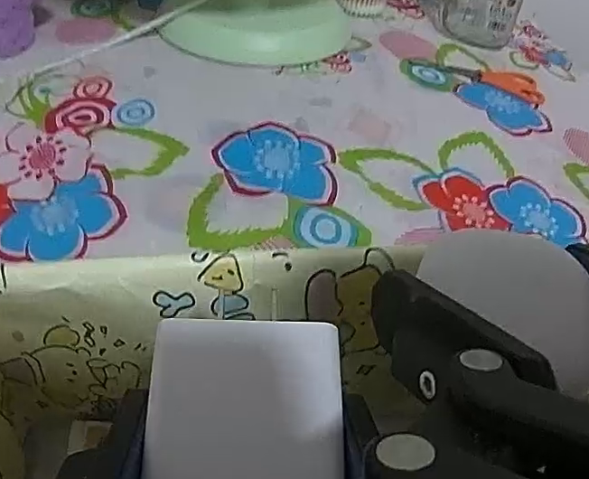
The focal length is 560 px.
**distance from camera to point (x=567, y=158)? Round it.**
Point (x=567, y=158) appears at a camera distance of 0.40 meters.

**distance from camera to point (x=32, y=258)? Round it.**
Point (x=32, y=258) appears at a camera distance of 0.26 meters.

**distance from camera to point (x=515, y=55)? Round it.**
Point (x=515, y=55) appears at a camera distance of 0.51 meters.

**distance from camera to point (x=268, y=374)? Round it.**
Point (x=268, y=374) appears at a camera distance of 0.11 meters.

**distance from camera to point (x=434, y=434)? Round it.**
Point (x=434, y=434) appears at a camera distance of 0.08 meters.

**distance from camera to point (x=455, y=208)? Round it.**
Point (x=455, y=208) appears at a camera distance of 0.33 meters.

